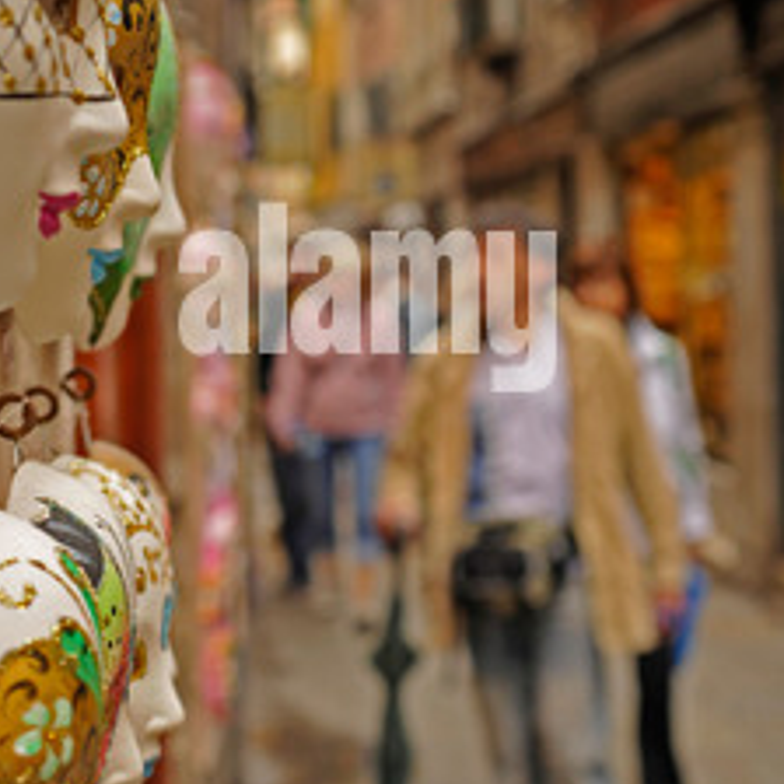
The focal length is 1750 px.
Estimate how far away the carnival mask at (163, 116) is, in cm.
115.6
